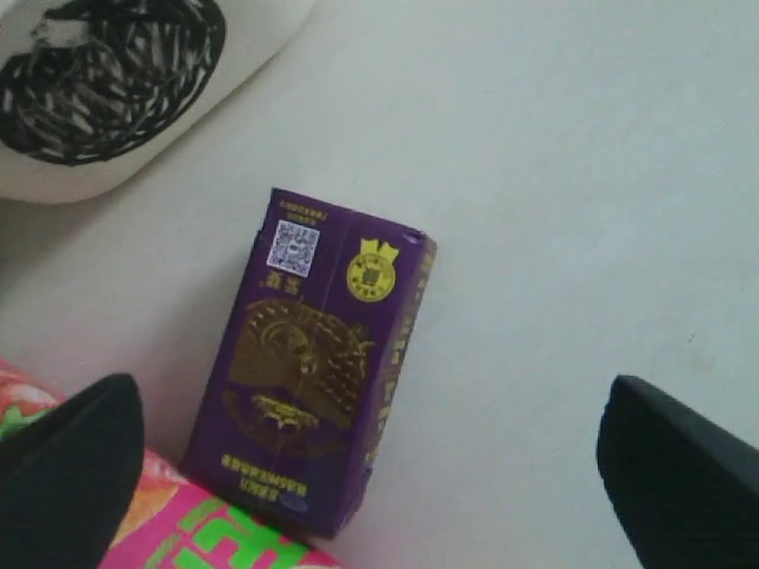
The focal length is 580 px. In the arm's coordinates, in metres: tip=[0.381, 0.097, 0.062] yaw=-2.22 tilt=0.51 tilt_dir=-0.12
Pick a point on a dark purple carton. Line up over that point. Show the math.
Dark purple carton: at (313, 360)
Spot straight below the gripper: (428, 375)
Gap right in the image ≈ -0.026 m
Gap up in the image ≈ 0.006 m
Image right, in the arm's axes = (cos(yaw), sin(yaw)) = (cos(-2.22), sin(-2.22)) = (-0.605, -0.797)
Image up, in the arm's axes = (-sin(yaw), cos(yaw)) = (0.797, -0.605)
Move = gap right · image right + gap up · image up = -0.026 · (-0.605, -0.797) + 0.006 · (0.797, -0.605) = (0.021, 0.017) m
Target = tip + move = (0.381, 0.097) + (0.021, 0.017) = (0.402, 0.114) m
Distance to move = √(0.021² + 0.017²) = 0.027 m
Lined up already (within 0.02 m)? 0.027 ≥ 0.02, so no
